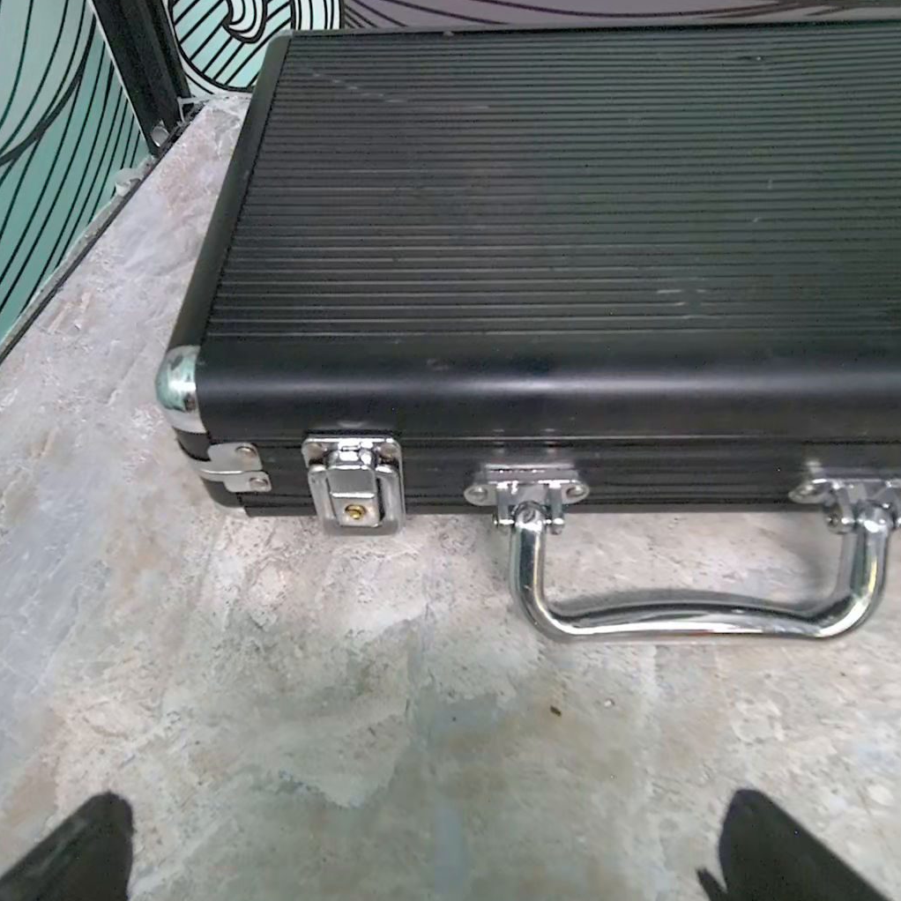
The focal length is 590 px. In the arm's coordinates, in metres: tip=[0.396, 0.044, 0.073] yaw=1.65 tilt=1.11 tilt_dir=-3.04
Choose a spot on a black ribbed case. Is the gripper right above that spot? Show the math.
Black ribbed case: at (688, 211)
Going straight down, the gripper lands at: (436, 859)
Gap right in the picture ≈ 0.084 m
Gap up in the picture ≈ 0.156 m
Picture right, in the arm's axes = (cos(yaw), sin(yaw)) = (cos(1.65), sin(1.65)) = (-0.079, 0.997)
Picture up, in the arm's axes = (-sin(yaw), cos(yaw)) = (-0.997, -0.079)
Move = gap right × picture right + gap up × picture up = 0.084 × (-0.079, 0.997) + 0.156 × (-0.997, -0.079) = (-0.162, 0.071) m
Goal = tip + move = (0.396, 0.044) + (-0.162, 0.071) = (0.234, 0.115) m
Length of the move = √((-0.162)² + 0.071²) = 0.177 m
Lined up (within 0.02 m)? 0.177 ≥ 0.02, so no
